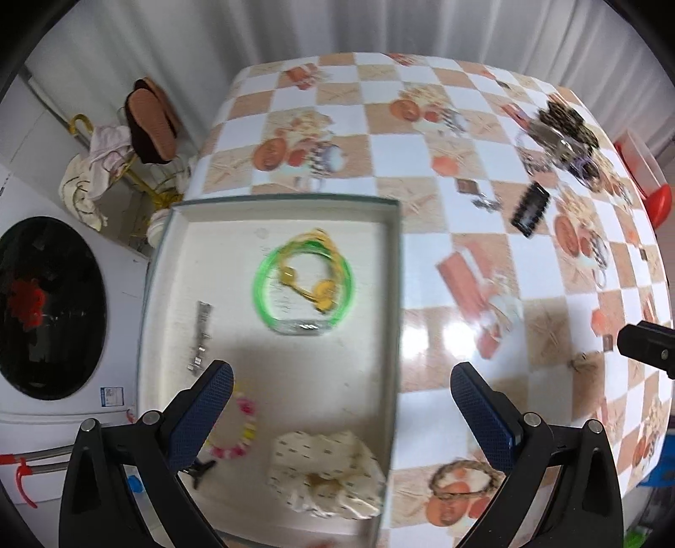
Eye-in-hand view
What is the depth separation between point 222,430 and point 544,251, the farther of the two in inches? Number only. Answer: 1.2
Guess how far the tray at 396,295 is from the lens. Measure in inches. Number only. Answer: 7.3
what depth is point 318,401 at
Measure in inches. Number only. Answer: 7.3
